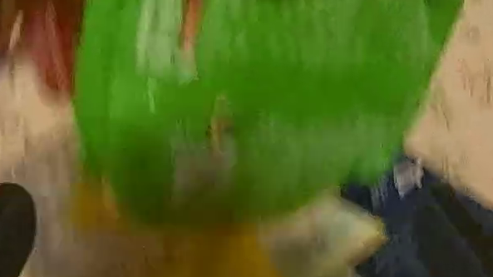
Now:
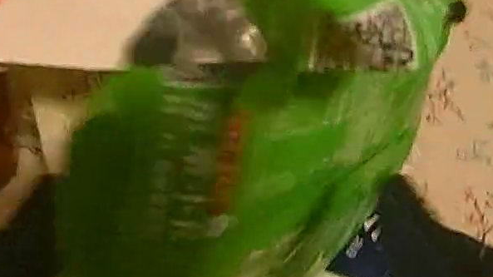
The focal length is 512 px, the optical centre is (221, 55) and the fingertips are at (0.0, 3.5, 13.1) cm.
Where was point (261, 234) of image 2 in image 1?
[224, 93]
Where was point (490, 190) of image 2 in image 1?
out of view
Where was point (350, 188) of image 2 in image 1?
[334, 103]
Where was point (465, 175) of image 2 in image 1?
out of view
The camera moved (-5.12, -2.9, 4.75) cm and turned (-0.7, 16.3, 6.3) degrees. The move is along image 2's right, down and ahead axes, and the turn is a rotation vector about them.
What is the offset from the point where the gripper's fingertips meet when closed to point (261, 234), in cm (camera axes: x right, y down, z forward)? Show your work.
Same point in image 1: (224, 93)
Lens distortion: small
Without the rotation = (224, 93) rotated by (0.7, -16.3, -6.3) degrees = (79, 96)
Parallax in x = 79 − 261 = -182 px
Pixels from centre = 79 − 221 = -142 px
Depth = (focal length × move right − pixels from centre × move ahead) / parallax = (512 × (-5.12) − (-142) × 4.75) / (-182) = (-2621.44 − (-674.5)) / (-182) = -1946.94 / (-182) = 10.7 cm
Right of the camera ≈ 0.9 cm
Down from the camera ≈ 3.9 cm
From the fingertips = (right, down, depth) − fingertips = (0.9, 3.9, 10.7) − (0.0, 3.5, 13.1) = (0.9, 0.4, -2.4) cm
Between the fingers? yes
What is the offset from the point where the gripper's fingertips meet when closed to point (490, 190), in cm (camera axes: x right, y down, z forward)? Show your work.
Same point in image 1: out of view, so can't triangulate
Depth ≈ 29.0 cm
Right of the camera ≈ 17.4 cm
Down from the camera ≈ 8.8 cm
From the fingertips = (right, down, depth) − fingertips = (17.4, 8.8, 29.0) − (0.0, 3.5, 13.1) = (17.4, 5.3, 15.9) cm
Between the fingers? no
